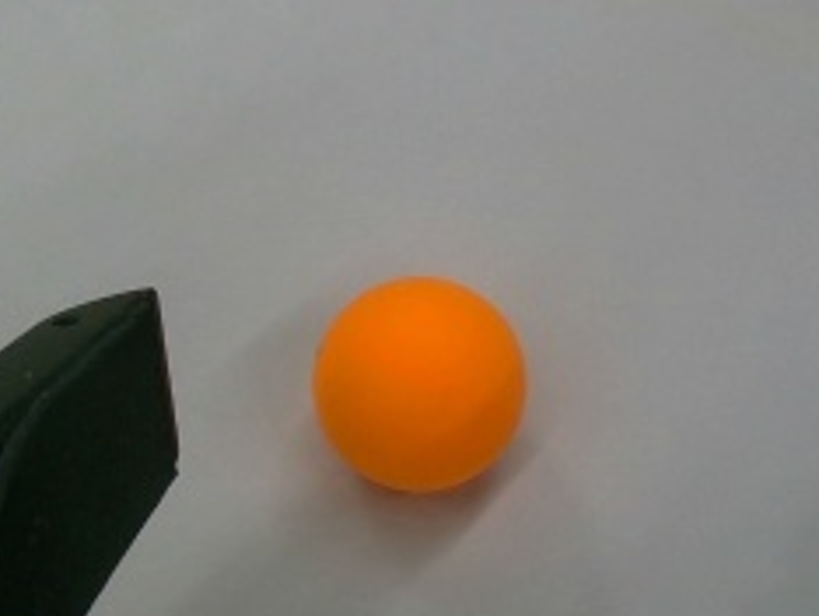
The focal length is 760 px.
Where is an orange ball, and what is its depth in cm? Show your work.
Position in the image: (421, 386)
Edge pixels: (313, 385), (526, 385)
Size in pixels = 526 - 313 = 213 px
Real size ≈ 3.9 cm
Depth = focal length × real size / size in pixels = 760 × 3.9 / 213 = 13.9 cm
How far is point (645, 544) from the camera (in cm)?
15.7
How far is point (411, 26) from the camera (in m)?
0.23
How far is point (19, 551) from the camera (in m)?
0.06
